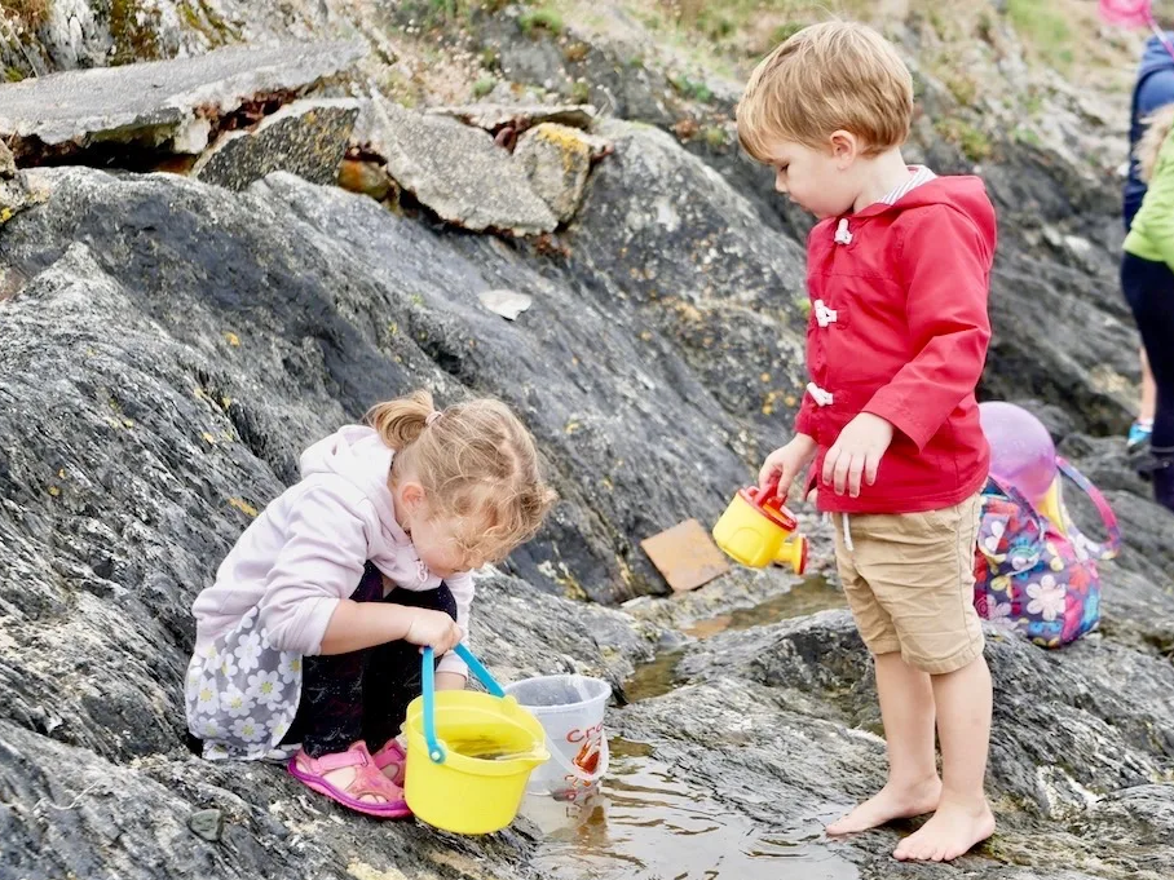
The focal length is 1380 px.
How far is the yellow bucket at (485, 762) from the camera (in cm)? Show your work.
Endpoints: (406, 758), (548, 758)
True span ≈ 28.8 cm
Span in the image = 548 − 406 = 142 px
Depth = focal length × true span / span in the image = 1380 × 28.8 / 142 = 279.9 cm
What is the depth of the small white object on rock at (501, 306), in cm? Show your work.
Endpoints: (478, 293), (530, 306)
True span ≈ 26.5 cm
Span in the image = √((530 − 478)² + (306 − 293)²) = 54 px
Depth = focal length × true span / span in the image = 1380 × 26.5 / 54 = 677.2 cm
